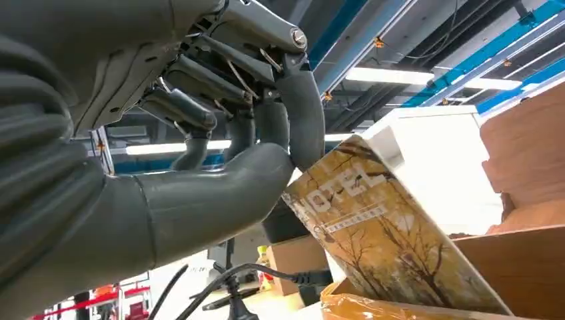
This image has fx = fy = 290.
Which is further into the scene, the spot at x=464, y=192 or the spot at x=493, y=246?
=> The spot at x=464, y=192
Could you work out the distance between the spot at x=493, y=246 and the spot at x=464, y=192?
=> 15.4 inches
